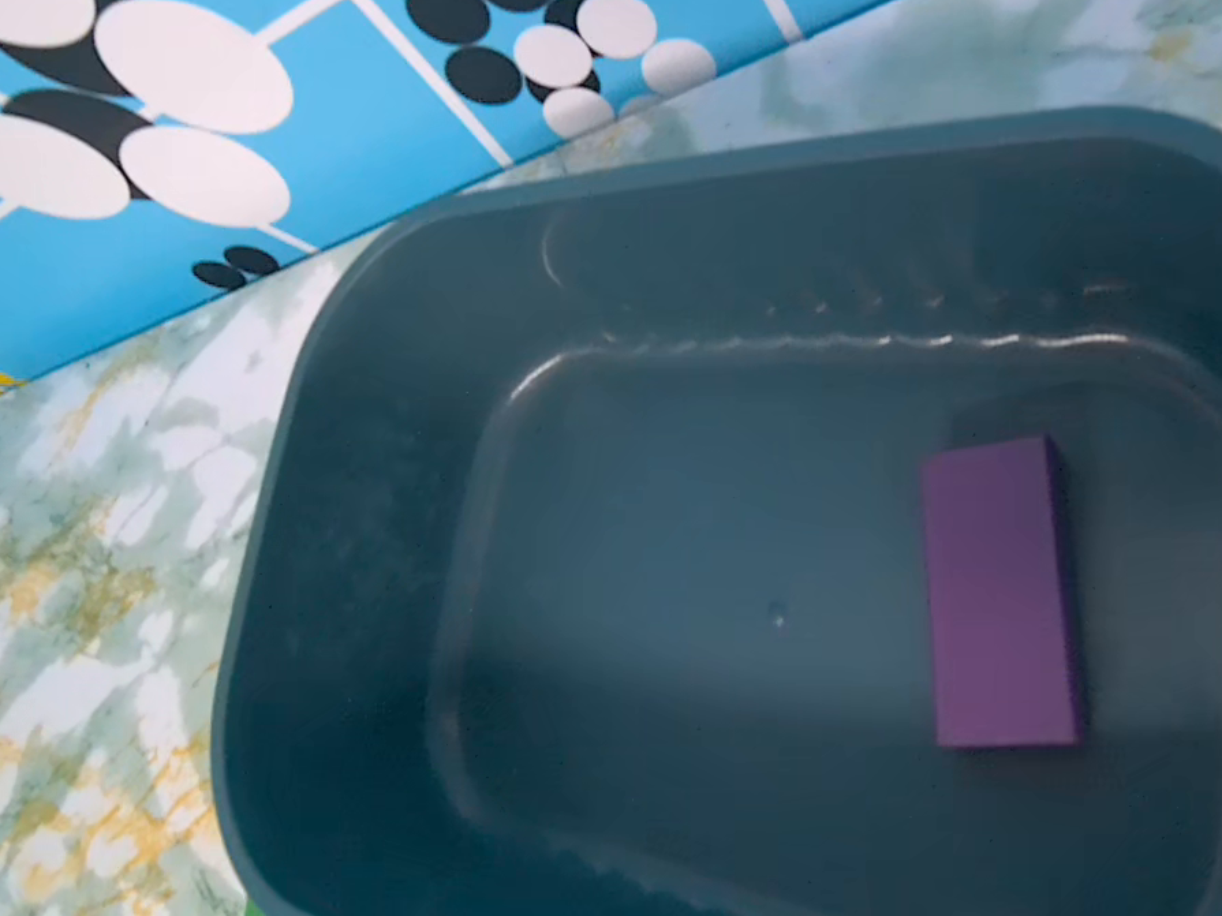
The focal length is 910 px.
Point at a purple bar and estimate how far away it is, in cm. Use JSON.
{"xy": [996, 605], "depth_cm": 19.0}
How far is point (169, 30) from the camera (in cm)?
28.2
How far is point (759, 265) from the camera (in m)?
0.22
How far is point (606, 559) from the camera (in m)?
0.26
